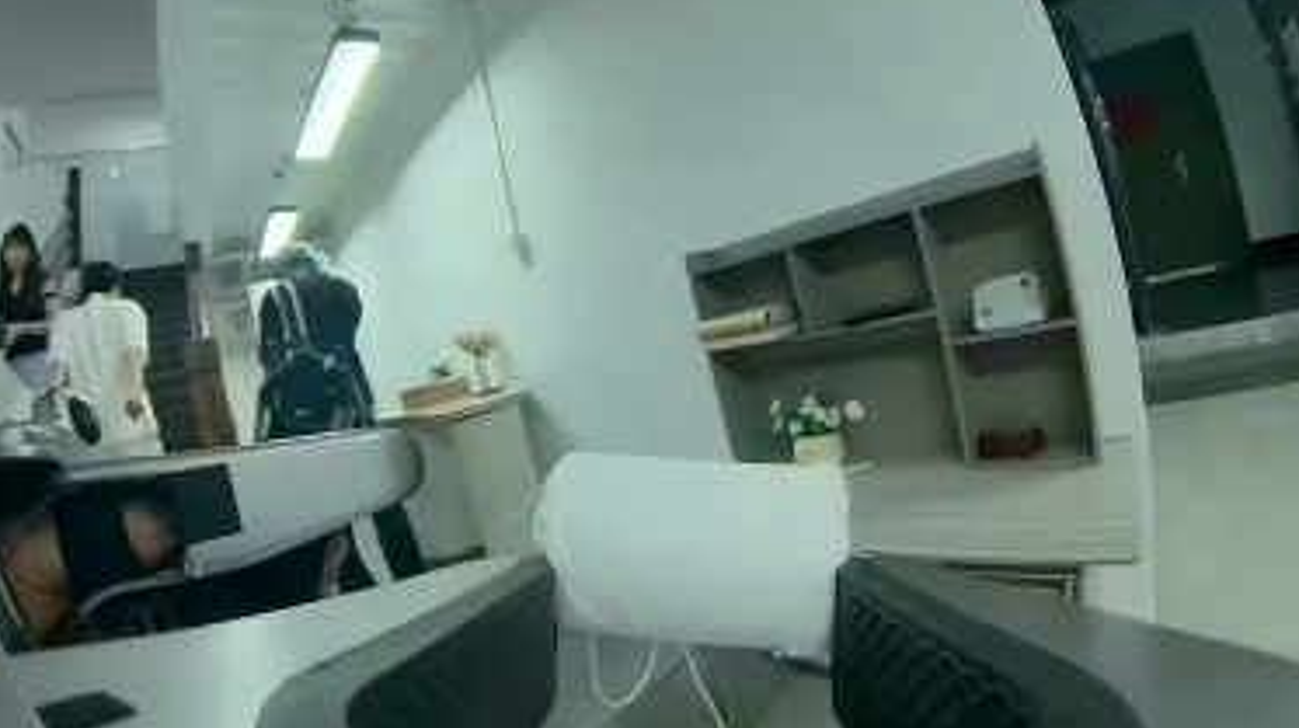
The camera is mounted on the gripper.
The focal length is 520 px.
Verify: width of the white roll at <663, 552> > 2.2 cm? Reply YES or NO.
YES.
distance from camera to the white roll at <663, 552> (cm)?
The white roll at <663, 552> sits about 8.7 cm away.
